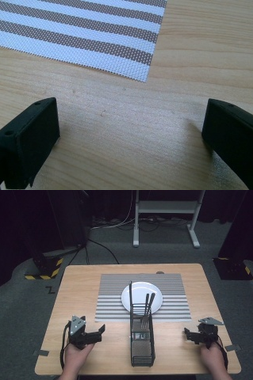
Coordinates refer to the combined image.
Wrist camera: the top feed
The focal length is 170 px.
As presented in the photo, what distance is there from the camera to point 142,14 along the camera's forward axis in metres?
0.151

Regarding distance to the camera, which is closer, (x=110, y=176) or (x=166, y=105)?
(x=110, y=176)

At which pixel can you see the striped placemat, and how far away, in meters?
[78, 36], 0.135 meters

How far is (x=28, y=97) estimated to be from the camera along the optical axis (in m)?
0.108

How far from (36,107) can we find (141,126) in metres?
0.059

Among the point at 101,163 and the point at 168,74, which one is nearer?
the point at 101,163

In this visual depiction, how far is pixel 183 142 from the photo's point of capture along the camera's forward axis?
0.329ft

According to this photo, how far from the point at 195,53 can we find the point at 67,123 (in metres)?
0.105

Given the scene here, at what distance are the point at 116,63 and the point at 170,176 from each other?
0.079 metres

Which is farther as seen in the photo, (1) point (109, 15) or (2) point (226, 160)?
(1) point (109, 15)

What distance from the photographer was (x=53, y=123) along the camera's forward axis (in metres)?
0.079

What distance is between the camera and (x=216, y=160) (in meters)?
0.097

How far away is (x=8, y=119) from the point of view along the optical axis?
0.100 metres

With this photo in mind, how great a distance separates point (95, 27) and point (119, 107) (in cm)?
7.6

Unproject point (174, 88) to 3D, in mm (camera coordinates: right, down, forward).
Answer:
(32, -4, 117)

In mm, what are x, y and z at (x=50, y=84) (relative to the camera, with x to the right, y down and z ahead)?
(-52, -7, 113)

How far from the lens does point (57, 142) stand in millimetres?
95

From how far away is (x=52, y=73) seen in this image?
118 mm
